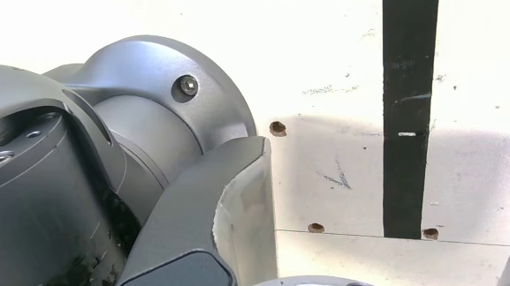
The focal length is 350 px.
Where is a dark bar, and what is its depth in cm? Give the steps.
Location: (409, 94)
Endpoints: (383, 99), (430, 99)
Apparent size = 430 − 383 = 47 px
Physical size ≈ 2.0 cm
Depth = focal length × physical size / apparent size = 350 × 2.0 / 47 = 14.9 cm
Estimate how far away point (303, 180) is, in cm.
19.6
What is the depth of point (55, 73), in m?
0.189
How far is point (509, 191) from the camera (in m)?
0.166
